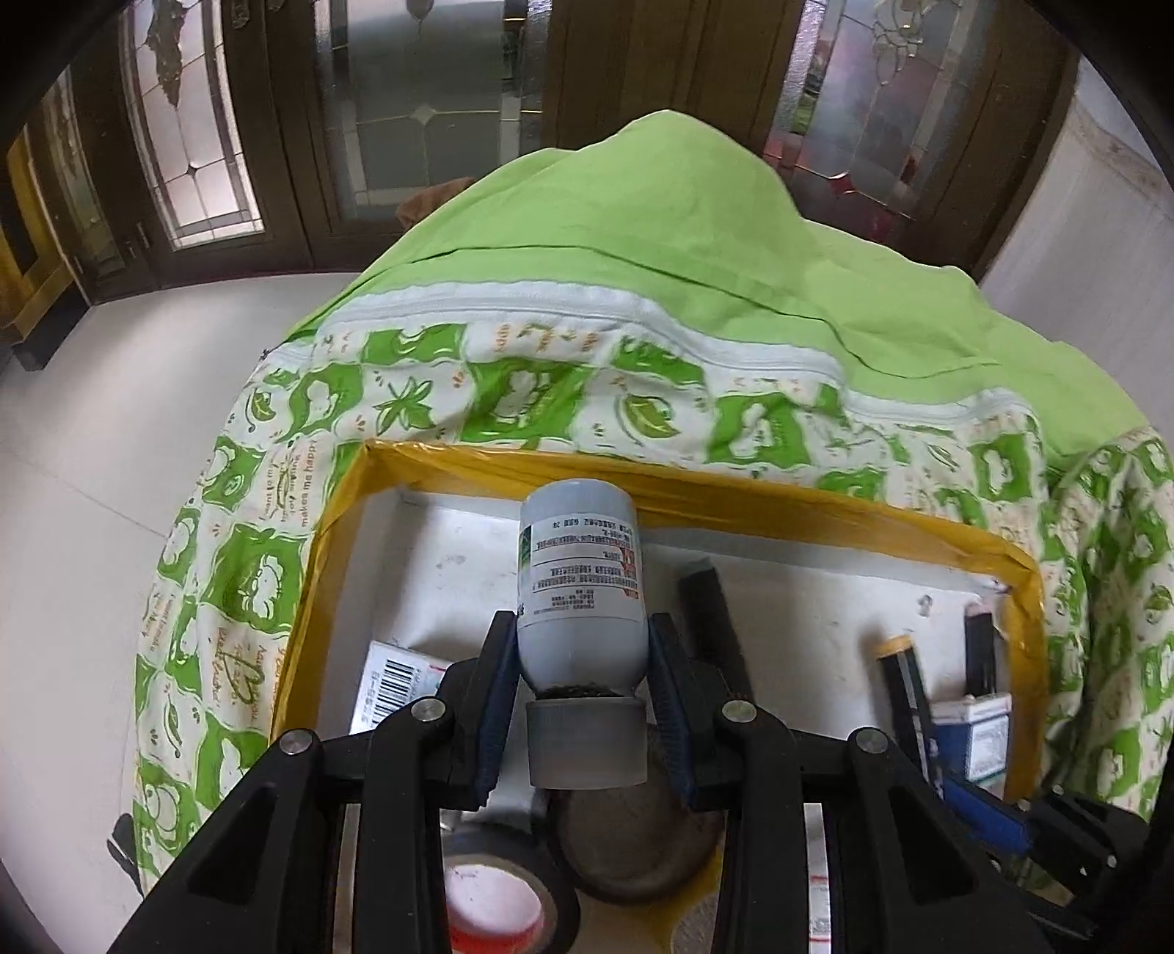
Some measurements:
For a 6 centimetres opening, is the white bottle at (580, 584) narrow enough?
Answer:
Yes
